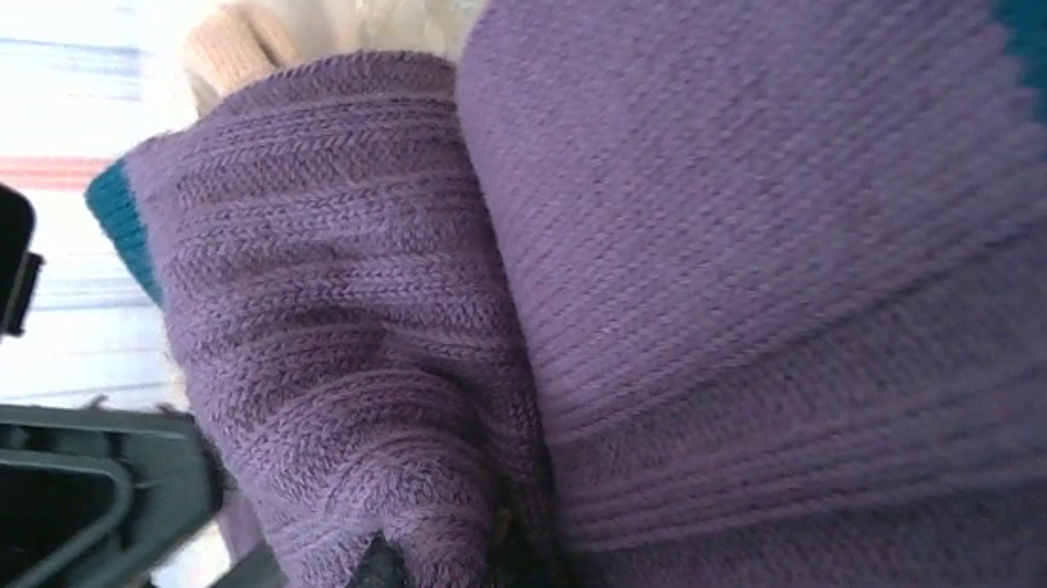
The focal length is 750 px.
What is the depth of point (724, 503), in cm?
7.1
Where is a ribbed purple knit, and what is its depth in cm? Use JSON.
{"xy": [346, 343], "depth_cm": 9.4}
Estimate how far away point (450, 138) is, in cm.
10.0
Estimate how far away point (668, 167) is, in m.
0.068
